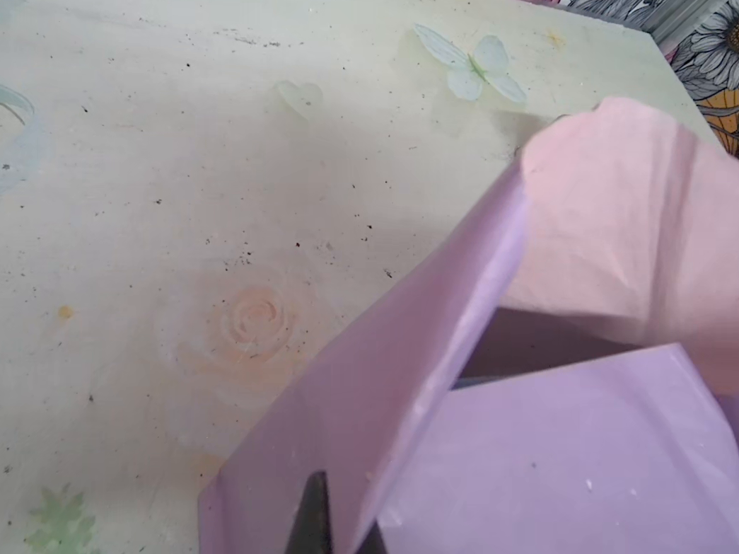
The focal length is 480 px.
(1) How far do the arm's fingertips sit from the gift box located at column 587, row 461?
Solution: Approximately 6.6 centimetres
